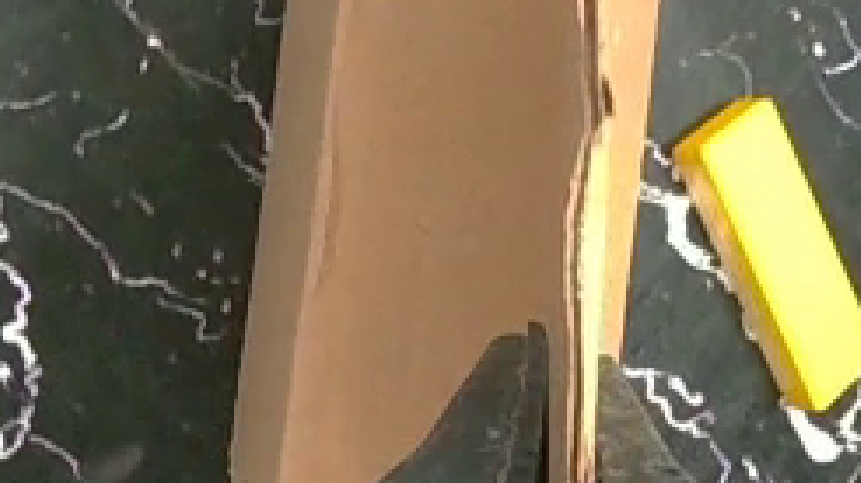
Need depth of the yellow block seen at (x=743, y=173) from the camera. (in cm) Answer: About 37.3 cm.
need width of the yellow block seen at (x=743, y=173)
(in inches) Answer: About 1.3 in.
